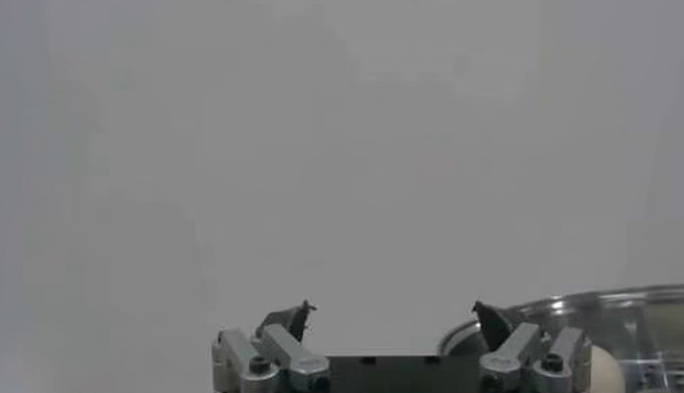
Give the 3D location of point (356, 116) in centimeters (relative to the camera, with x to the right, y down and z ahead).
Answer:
(2.2, -11.6, 65.0)

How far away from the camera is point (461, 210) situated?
2.082 ft

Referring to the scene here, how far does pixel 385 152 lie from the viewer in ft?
2.117

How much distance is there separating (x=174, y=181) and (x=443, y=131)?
1.312ft

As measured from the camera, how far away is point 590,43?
0.629 m

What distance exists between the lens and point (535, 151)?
628 millimetres

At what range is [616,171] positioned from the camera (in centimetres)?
61.8

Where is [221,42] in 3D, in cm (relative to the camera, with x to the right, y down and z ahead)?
(-17.5, -22.4, 66.3)

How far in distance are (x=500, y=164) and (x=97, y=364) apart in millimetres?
661

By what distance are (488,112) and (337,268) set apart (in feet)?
1.036

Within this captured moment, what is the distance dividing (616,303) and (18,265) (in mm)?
793

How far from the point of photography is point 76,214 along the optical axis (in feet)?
2.202

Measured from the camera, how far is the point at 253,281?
0.654 metres

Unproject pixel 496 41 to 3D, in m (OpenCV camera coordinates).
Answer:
(0.226, -0.226, 0.639)

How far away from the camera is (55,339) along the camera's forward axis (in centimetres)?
67.1

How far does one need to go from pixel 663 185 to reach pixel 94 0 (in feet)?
2.857

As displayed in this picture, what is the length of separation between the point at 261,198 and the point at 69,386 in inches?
15.77

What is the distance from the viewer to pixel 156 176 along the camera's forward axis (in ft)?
2.184
